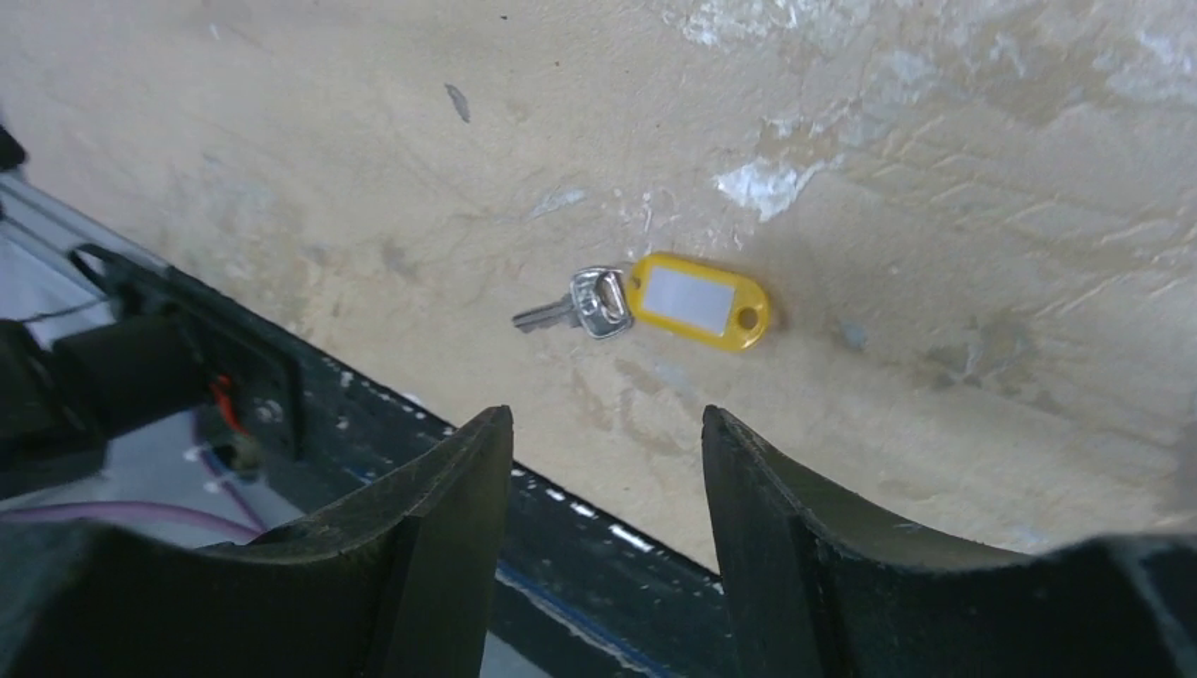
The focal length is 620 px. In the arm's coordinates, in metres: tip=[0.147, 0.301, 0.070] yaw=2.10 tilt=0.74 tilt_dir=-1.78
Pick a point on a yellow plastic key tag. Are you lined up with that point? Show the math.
Yellow plastic key tag: pixel (696, 300)
Going straight down, the gripper lands at: (713, 375)
Offset right in the picture ≈ -0.003 m
Offset up in the picture ≈ 0.027 m
Picture right, in the arm's axes = (cos(yaw), sin(yaw)) = (cos(2.10), sin(2.10)) = (-0.505, 0.863)
Picture up, in the arm's axes = (-sin(yaw), cos(yaw)) = (-0.863, -0.505)
Move = offset right * picture right + offset up * picture up = -0.003 * (-0.505, 0.863) + 0.027 * (-0.863, -0.505) = (-0.022, -0.016) m
Goal = tip + move = (0.147, 0.301) + (-0.022, -0.016) = (0.125, 0.285) m
Length of the move = sqrt((-0.022)^2 + (-0.016)^2) = 0.027 m
Lined up (within 0.02 m)? 0.027 >= 0.02, so no
